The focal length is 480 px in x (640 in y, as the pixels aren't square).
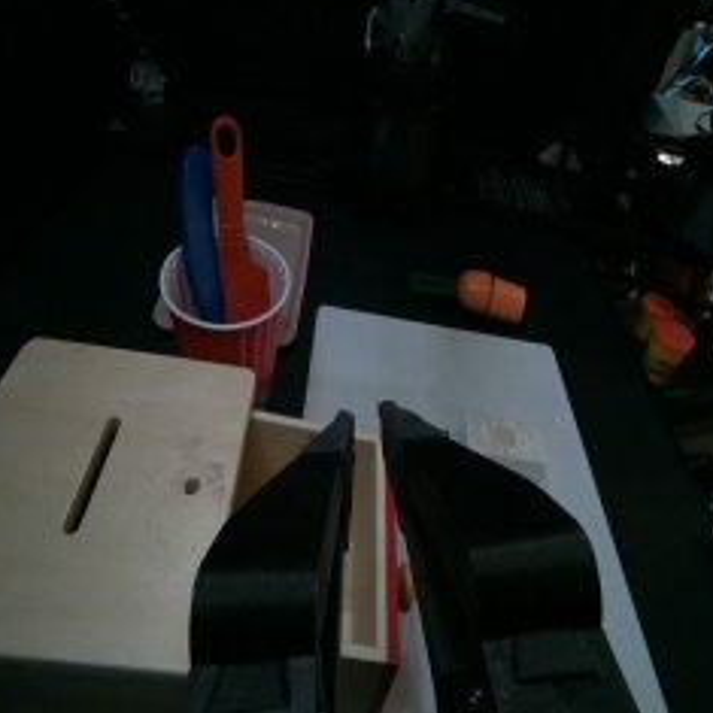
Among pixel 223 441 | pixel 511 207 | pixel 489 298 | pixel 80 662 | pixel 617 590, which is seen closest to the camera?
pixel 80 662

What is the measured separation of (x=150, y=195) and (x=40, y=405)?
15.65 inches

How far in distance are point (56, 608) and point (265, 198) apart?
0.496 meters

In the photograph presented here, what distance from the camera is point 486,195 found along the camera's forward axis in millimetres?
727

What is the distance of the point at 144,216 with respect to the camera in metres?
0.589

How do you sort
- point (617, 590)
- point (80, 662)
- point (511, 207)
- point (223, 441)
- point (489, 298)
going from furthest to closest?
point (511, 207), point (489, 298), point (617, 590), point (223, 441), point (80, 662)

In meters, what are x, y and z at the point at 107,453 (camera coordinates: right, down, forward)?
(-0.141, 0.041, 0.268)

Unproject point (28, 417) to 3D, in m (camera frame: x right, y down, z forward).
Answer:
(-0.184, 0.026, 0.266)

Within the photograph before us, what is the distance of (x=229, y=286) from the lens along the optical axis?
15.10 inches

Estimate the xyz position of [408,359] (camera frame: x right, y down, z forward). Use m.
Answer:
(0.054, 0.002, 0.494)

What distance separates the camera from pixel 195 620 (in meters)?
0.070

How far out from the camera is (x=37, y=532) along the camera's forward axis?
0.229m

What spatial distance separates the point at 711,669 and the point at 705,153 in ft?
1.990

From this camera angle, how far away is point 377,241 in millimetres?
616

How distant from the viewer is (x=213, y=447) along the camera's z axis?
0.269 m

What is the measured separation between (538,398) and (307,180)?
1.294ft

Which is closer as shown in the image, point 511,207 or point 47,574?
point 47,574

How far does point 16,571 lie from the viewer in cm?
21.7

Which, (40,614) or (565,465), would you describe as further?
(565,465)

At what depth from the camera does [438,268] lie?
0.598 meters

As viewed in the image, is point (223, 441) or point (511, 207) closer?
point (223, 441)

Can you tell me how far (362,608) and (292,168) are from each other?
0.548m

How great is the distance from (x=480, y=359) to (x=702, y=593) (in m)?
0.241
